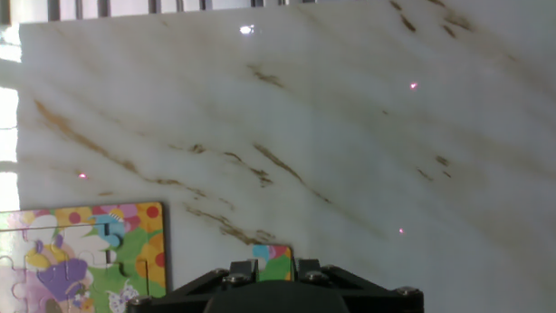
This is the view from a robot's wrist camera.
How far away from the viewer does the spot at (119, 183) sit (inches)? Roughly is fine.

12 in

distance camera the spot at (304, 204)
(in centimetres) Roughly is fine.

31 cm

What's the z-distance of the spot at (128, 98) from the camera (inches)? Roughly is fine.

13 in

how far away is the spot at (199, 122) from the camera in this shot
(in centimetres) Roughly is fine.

32 cm

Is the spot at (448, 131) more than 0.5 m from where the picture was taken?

no

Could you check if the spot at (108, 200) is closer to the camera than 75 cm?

yes

